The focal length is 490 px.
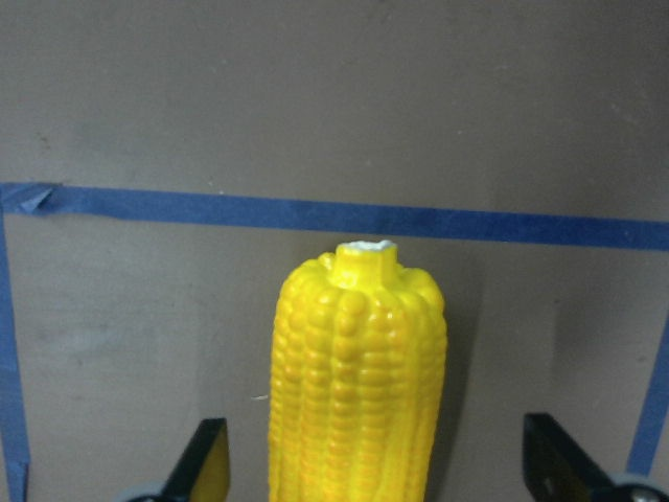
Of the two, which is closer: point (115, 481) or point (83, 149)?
point (83, 149)

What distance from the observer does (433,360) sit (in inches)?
5.12

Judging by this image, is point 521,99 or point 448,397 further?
point 448,397

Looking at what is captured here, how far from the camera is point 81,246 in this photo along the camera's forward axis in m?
0.16

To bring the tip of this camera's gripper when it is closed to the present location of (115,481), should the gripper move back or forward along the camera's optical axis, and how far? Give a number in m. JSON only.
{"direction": "forward", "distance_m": 0.024}

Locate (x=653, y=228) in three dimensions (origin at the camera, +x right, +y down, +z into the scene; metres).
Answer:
(0.105, -0.008, 0.160)

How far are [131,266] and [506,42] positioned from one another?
0.451 ft

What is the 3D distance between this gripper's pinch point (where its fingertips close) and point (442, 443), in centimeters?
3.8

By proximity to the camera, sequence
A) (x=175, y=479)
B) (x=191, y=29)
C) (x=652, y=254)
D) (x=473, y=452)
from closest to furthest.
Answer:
1. (x=175, y=479)
2. (x=191, y=29)
3. (x=652, y=254)
4. (x=473, y=452)

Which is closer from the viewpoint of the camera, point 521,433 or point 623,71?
point 623,71

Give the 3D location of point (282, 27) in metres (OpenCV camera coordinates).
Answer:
(-0.016, -0.066, 0.142)

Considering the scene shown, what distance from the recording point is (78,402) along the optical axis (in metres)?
0.17

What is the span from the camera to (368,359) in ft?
0.40

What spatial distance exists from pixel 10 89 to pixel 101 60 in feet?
0.10

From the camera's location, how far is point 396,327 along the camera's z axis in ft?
0.40

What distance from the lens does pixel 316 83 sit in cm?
14.7

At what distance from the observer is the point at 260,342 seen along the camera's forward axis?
0.17 metres

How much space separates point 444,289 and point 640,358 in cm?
7.7

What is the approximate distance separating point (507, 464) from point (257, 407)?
0.319ft

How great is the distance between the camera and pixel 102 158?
15.2cm

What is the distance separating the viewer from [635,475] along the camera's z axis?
0.613ft

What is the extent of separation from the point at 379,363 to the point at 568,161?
3.56 inches

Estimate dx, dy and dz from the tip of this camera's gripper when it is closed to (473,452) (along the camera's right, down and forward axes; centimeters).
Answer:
(3.9, 1.7, 2.2)

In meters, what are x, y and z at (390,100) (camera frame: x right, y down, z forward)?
(0.017, -0.046, 0.148)

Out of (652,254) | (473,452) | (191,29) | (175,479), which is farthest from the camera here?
(473,452)

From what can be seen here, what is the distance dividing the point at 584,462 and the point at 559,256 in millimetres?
70

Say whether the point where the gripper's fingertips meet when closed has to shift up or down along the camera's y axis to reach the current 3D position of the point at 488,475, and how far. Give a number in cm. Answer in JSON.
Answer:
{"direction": "down", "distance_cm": 2.8}
